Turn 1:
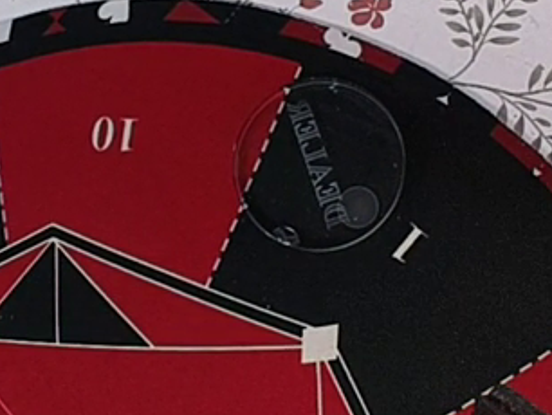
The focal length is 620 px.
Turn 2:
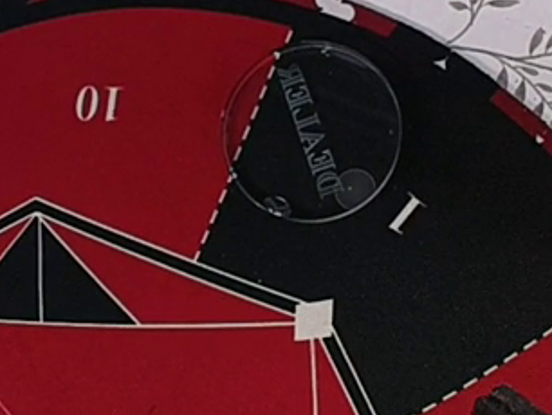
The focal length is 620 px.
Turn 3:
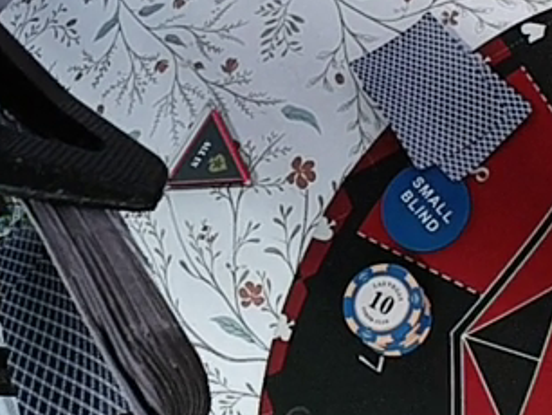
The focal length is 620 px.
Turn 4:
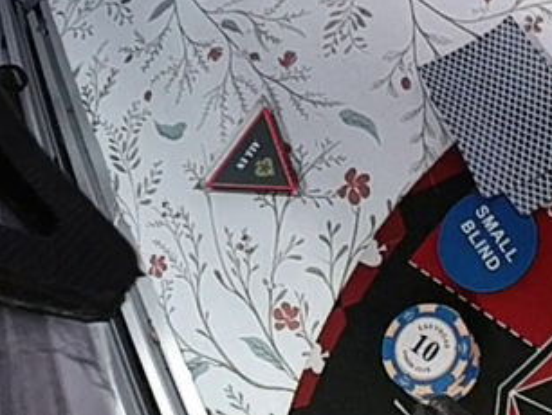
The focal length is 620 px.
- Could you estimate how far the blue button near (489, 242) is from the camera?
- Approx. 281 millimetres.
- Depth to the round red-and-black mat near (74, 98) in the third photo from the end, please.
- Approx. 224 millimetres.
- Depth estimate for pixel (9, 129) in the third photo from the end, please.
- Approx. 228 millimetres.
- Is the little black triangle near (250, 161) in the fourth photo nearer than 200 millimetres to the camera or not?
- No.
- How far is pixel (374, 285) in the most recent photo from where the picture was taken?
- Approx. 305 millimetres.
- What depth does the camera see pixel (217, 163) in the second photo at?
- Approx. 212 millimetres.
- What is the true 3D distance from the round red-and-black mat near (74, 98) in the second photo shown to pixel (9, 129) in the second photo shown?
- Approx. 31 millimetres.
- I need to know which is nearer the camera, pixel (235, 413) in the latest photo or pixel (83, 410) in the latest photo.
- Pixel (83, 410) in the latest photo.
